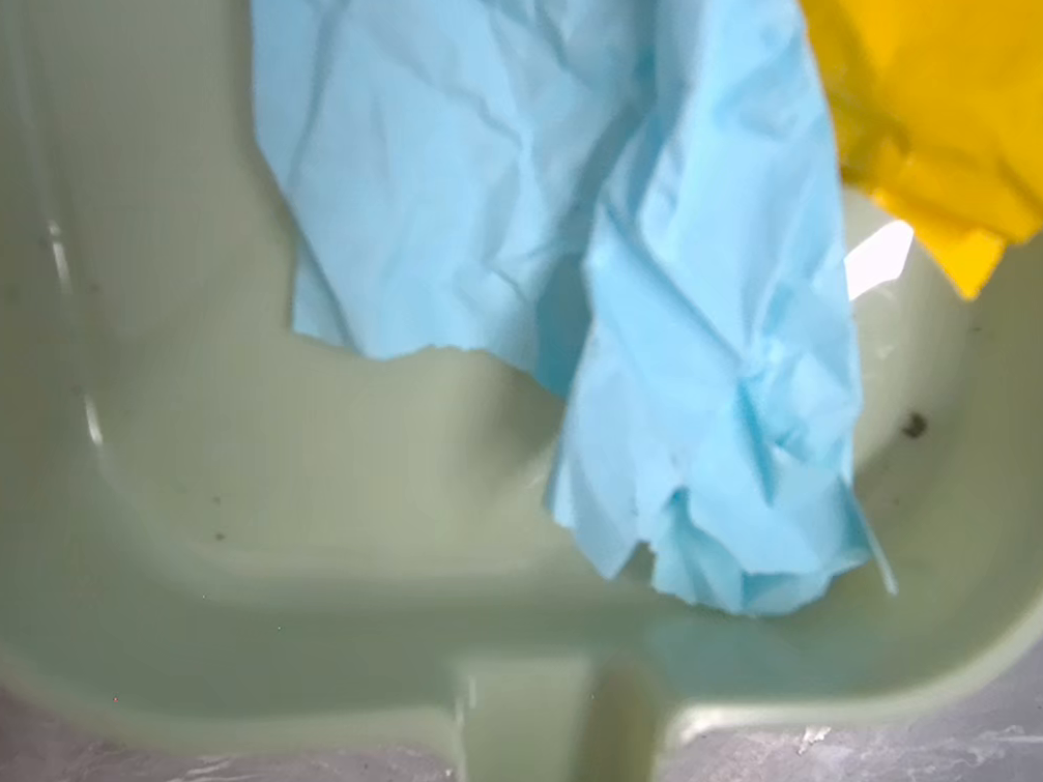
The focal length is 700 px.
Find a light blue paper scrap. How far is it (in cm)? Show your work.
Location: (543, 116)
Opposite edges: (300, 252), (839, 197)
Size in pixels = √((839 − 300)² + (252 − 197)²) = 542 px
Real size ≈ 6.3 cm
Depth = focal length × real size / size in pixels = 700 × 6.3 / 542 = 8.1 cm
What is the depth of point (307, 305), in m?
0.088
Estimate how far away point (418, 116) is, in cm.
8.0
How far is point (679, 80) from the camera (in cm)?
7.4
